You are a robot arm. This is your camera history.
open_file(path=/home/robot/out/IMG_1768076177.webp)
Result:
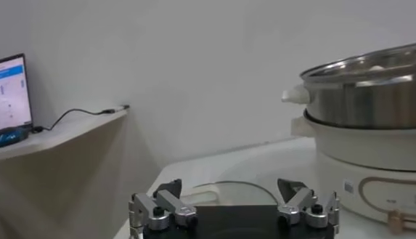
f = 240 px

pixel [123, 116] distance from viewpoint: 31.4in
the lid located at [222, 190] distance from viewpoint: 21.2in
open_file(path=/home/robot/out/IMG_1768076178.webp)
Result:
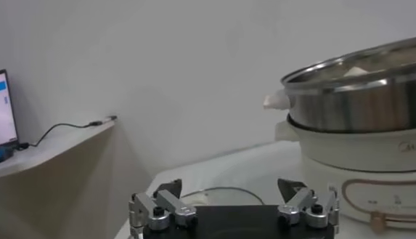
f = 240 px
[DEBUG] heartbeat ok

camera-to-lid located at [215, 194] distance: 21.4in
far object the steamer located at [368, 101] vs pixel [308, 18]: pixel [308, 18]
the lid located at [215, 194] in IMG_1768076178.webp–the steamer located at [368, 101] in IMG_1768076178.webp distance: 14.7in
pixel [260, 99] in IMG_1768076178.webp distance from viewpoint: 28.7in
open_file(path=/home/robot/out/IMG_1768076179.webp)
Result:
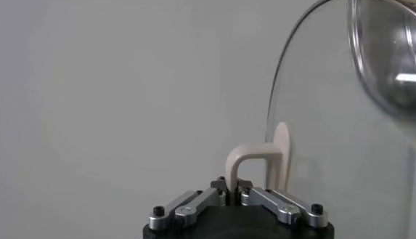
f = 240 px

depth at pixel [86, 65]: 24.4in
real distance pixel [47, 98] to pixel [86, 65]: 5.8in
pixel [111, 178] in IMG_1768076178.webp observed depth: 33.0in
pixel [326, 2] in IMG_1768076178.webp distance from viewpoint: 25.6in
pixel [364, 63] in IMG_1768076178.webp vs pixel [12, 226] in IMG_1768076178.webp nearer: pixel [364, 63] in IMG_1768076178.webp
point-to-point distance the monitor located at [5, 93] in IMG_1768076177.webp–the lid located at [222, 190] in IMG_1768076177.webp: 29.9in
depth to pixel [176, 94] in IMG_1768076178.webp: 29.5in
